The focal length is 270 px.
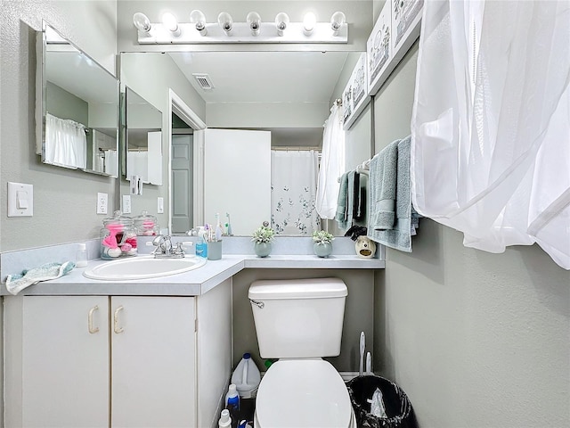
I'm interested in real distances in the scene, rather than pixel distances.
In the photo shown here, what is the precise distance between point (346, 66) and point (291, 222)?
983mm

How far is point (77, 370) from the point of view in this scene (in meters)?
0.94

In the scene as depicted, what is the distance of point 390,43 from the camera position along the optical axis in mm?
1150

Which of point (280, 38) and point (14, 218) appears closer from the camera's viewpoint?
point (14, 218)

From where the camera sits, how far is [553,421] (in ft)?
1.71

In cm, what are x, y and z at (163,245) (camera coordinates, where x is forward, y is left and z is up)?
(137, 61, -16)

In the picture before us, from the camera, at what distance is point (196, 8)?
5.25 feet

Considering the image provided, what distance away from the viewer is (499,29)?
473 millimetres

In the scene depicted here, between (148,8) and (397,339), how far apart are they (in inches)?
88.0

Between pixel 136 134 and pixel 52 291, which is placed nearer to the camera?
pixel 52 291

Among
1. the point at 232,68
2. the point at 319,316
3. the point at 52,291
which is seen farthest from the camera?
the point at 232,68

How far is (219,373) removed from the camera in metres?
1.27

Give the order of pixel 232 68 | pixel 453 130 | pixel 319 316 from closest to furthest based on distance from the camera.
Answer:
pixel 453 130, pixel 319 316, pixel 232 68

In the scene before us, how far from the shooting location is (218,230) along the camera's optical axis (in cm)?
141

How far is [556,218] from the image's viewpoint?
409mm

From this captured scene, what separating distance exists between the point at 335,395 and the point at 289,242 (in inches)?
30.4

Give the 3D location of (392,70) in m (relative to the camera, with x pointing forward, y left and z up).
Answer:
(1.21, -0.47, 0.63)

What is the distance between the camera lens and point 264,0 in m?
1.59

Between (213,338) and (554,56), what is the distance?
1.28m

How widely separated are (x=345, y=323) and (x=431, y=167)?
117cm

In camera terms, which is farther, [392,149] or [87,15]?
[87,15]

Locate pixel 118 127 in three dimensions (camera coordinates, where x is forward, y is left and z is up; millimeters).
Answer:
(1546, 939, 491)

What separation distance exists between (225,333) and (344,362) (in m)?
0.72
